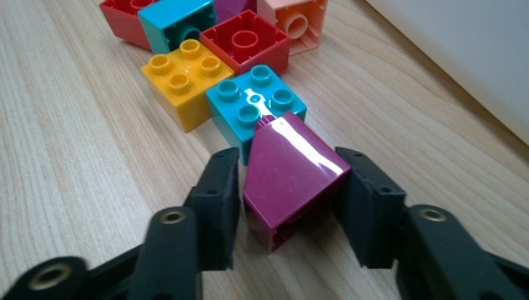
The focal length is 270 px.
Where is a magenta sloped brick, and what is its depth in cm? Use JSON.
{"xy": [290, 179], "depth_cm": 7.3}
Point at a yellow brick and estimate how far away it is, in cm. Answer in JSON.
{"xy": [181, 78], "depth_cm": 11.6}
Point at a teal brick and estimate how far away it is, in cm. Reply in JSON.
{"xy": [256, 99], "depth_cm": 11.2}
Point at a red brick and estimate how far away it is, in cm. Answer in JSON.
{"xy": [246, 40], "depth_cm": 13.5}
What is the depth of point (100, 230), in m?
0.102
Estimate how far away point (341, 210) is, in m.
0.085
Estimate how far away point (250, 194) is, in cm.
7.1
